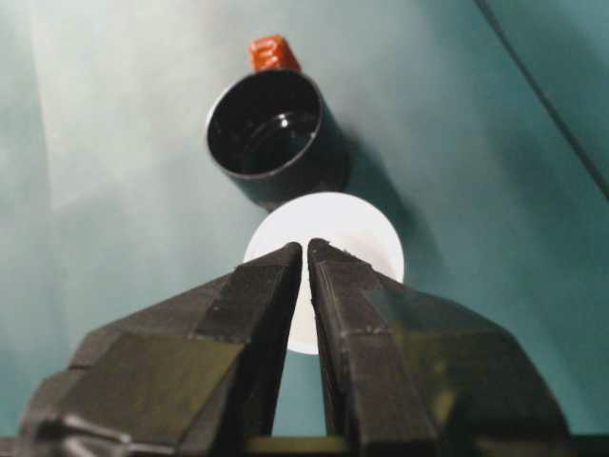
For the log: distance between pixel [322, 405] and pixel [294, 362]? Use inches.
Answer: 1.2 in
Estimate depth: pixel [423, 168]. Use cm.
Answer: 36.6 cm
